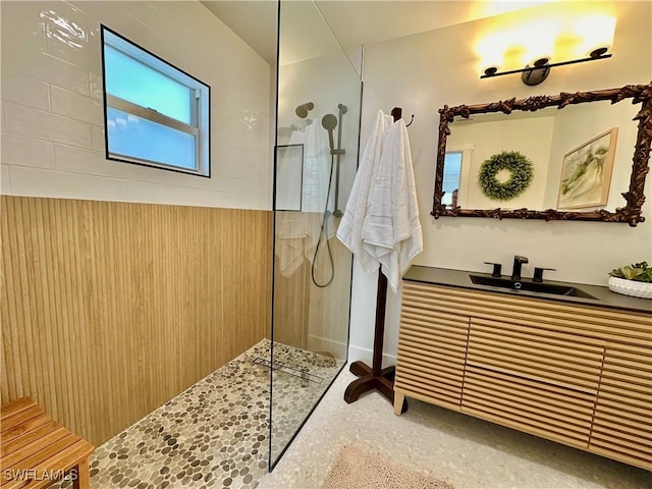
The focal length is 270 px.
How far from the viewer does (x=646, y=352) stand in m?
1.19

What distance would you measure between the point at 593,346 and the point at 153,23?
278 cm

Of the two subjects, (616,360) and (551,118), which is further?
(551,118)

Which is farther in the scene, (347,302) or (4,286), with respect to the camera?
(347,302)

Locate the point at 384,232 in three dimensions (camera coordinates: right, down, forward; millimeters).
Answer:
(364, -73, 1679)

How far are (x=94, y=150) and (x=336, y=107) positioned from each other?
1339mm

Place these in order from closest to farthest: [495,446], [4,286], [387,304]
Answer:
[4,286] < [495,446] < [387,304]

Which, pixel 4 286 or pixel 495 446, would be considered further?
pixel 495 446

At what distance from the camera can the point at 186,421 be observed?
1.59 meters

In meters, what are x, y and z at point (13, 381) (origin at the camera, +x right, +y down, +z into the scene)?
(-1.25, 0.55, 1.08)

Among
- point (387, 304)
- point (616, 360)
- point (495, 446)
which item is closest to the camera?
point (616, 360)

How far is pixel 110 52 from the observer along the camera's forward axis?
4.46ft

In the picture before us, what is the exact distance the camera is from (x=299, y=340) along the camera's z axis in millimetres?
1701

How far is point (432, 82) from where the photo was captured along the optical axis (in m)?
1.89

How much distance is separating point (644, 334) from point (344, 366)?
5.73 feet

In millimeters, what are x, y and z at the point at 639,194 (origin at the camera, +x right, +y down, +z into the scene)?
(1701, -274, 1466)

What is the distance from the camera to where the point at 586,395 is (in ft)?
4.27

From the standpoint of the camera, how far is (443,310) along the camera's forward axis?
1526 millimetres

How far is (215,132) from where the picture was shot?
1959mm

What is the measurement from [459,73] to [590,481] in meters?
2.40

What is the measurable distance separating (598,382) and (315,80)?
82.3 inches

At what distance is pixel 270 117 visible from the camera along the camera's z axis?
248cm

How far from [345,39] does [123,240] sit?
2013 millimetres
